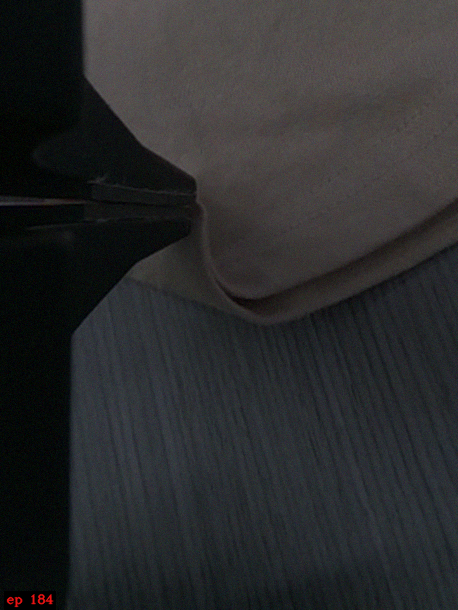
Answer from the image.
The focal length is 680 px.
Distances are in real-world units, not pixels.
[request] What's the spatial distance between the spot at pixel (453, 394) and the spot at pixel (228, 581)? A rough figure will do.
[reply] Approximately 2 in.
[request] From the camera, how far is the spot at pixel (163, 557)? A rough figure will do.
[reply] Roughly 6 in.
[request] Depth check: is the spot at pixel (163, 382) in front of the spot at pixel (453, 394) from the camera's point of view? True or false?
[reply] false
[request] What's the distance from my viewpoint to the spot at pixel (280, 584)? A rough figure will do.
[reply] I'd estimate 5 in.
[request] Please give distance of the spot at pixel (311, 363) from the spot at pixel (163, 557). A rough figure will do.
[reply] It's about 2 in.
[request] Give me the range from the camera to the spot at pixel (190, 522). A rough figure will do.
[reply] 6 in or so.
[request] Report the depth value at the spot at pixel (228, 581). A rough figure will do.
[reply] Around 6 in.
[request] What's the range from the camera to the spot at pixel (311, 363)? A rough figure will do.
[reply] Depth: 6 in.
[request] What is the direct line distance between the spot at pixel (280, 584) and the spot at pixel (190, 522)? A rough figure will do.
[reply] My estimate is 1 in.
